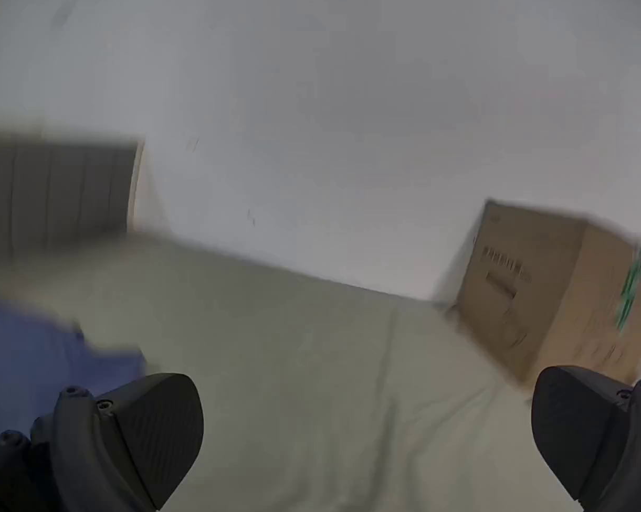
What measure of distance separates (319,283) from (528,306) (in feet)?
2.469

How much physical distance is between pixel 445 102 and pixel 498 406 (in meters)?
1.079

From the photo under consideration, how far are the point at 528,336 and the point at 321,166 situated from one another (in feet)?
3.032

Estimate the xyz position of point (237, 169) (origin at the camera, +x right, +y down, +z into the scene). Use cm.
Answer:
(-34.2, -34.1, 114.4)

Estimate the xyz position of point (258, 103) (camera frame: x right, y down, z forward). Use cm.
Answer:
(-26.4, -59.7, 107.6)

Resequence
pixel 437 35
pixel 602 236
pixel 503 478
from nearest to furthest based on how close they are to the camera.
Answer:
pixel 503 478 < pixel 602 236 < pixel 437 35

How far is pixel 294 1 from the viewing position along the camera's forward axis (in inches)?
37.38

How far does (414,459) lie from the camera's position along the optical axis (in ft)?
1.332

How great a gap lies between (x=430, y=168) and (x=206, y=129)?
926 millimetres

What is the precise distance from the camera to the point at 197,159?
114.6 cm

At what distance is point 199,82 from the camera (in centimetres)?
106.4

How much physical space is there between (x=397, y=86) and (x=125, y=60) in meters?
1.294

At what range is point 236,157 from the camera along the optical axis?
113.3cm

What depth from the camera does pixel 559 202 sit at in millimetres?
1049

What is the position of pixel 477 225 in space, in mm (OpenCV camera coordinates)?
(652, -122, 1120)

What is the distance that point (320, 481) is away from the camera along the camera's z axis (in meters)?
0.352

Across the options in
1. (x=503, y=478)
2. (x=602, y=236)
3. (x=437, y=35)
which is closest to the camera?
(x=503, y=478)

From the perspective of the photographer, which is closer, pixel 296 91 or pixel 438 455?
pixel 438 455

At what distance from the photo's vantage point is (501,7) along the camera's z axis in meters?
0.843

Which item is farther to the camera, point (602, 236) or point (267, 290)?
point (267, 290)

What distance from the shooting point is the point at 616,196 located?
98.6cm

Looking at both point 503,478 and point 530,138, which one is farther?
point 530,138

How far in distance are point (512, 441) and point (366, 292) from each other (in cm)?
79.2
